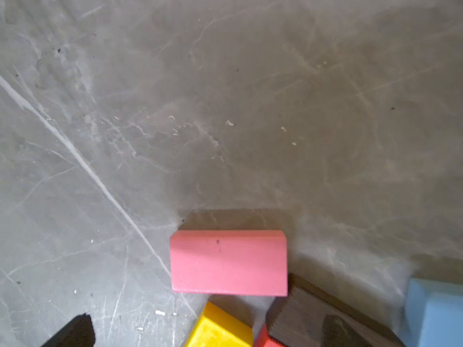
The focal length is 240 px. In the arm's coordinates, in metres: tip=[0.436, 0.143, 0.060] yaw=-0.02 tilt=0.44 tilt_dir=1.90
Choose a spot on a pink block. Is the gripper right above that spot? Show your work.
Pink block: pixel (229, 264)
Spot straight below the gripper: (213, 288)
Gap right in the picture ≈ 0.008 m
Gap up in the picture ≈ 0.013 m
Picture right, in the arm's axes = (cos(yaw), sin(yaw)) = (cos(-0.02), sin(-0.02)) = (1.000, -0.020)
Picture up, in the arm's axes = (-sin(yaw), cos(yaw)) = (0.020, 1.000)
Move = gap right × picture right + gap up × picture up = 0.008 × (1.000, -0.020) + 0.013 × (0.020, 1.000) = (0.008, 0.013) m
Goal = tip + move = (0.436, 0.143) + (0.008, 0.013) = (0.444, 0.156) m
Length of the move = √(0.008² + 0.013²) = 0.015 m
Lined up (within 0.02 m)? 0.015 < 0.02, so yes
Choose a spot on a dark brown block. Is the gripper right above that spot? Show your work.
Dark brown block: pixel (297, 321)
Spot straight below the gripper: (213, 288)
Gap right in the picture ≈ 0.043 m
Gap up in the picture ≈ -0.013 m
Picture right, in the arm's axes = (cos(yaw), sin(yaw)) = (cos(-0.02), sin(-0.02)) = (1.000, -0.020)
Picture up, in the arm's axes = (-sin(yaw), cos(yaw)) = (0.020, 1.000)
Move = gap right × picture right + gap up × picture up = 0.043 × (1.000, -0.020) + (-0.013) × (0.020, 1.000) = (0.043, -0.014) m
Goal = tip + move = (0.436, 0.143) + (0.043, -0.014) = (0.479, 0.129) m
Length of the move = √(0.043² + (-0.014)²) = 0.045 m
Lined up (within 0.02 m)? 0.045 ≥ 0.02, so no
